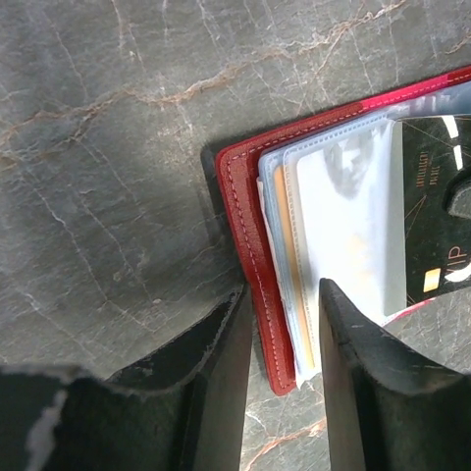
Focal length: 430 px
In this image, how far are the gripper's fingertips from the dark card near [440, 194]? In centimeters, please.
Roughly 7.6cm.

